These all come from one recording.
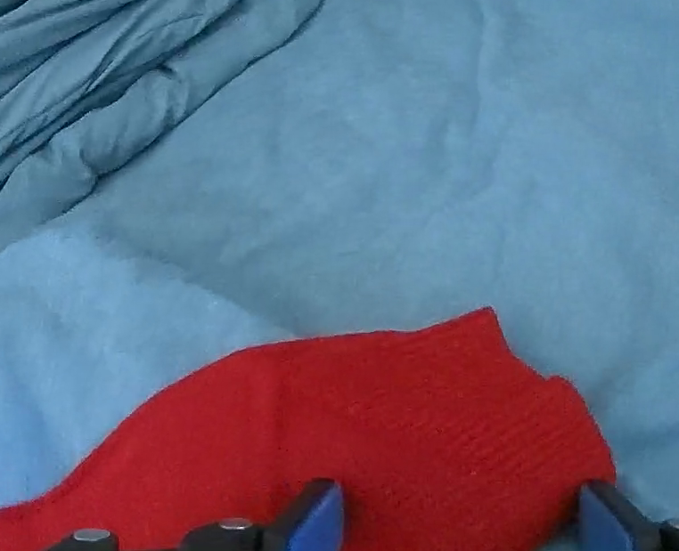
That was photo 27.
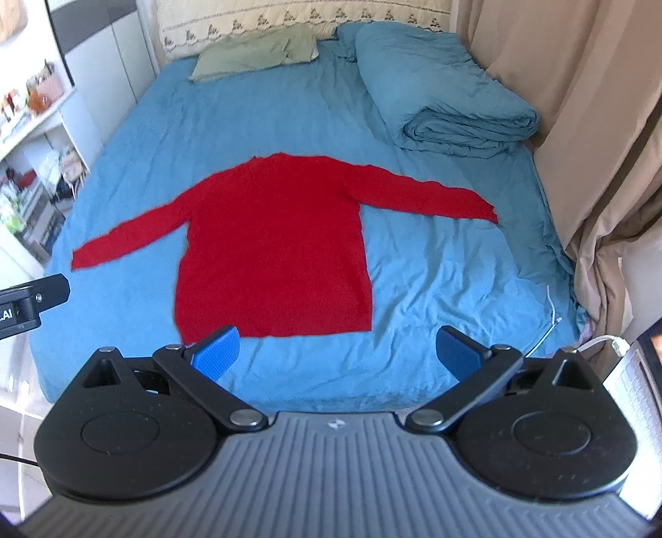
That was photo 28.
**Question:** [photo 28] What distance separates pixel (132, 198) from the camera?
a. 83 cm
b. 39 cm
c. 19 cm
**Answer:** a. 83 cm

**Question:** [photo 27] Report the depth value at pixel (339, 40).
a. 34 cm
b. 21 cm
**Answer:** a. 34 cm

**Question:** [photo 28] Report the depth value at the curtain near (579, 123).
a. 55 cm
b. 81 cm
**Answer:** a. 55 cm

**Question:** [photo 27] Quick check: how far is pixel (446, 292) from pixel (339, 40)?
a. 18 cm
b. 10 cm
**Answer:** a. 18 cm

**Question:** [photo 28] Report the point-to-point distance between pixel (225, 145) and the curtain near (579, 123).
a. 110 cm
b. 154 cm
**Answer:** a. 110 cm

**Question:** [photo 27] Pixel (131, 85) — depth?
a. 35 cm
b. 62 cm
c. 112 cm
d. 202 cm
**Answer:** a. 35 cm

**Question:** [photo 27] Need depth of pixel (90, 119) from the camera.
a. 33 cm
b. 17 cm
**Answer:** a. 33 cm

